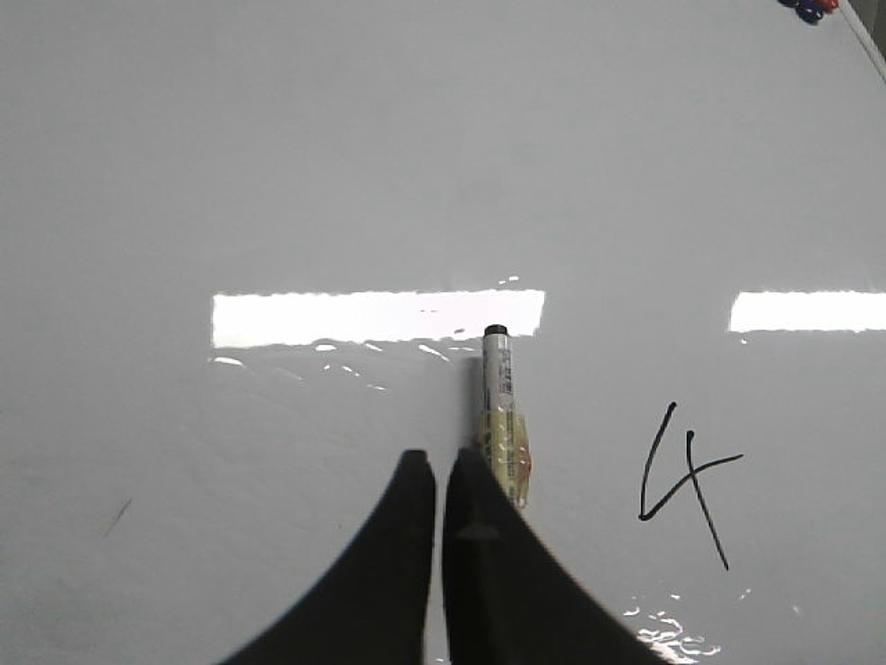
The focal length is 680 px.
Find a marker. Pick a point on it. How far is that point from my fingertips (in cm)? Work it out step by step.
Where the fingertips would meet: at (441, 499), depth ≈ 11.6 cm
Marker: at (503, 426), depth ≈ 34.1 cm
Forward = object depth - fingertip depth = 34.1 - 11.6 = 22.5 cm
Right of the fingertips ≈ 3.0 cm
Down from the fingertips ≈ 2.7 cm
Straight-line distance = sqrt(forward^2 + right^2 + down^2) = sqrt(22.5^2 + 3.0^2 + 2.7^2) = 22.9 cm
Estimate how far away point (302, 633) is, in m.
0.065
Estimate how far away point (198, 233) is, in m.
0.360
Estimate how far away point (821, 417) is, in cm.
44.0
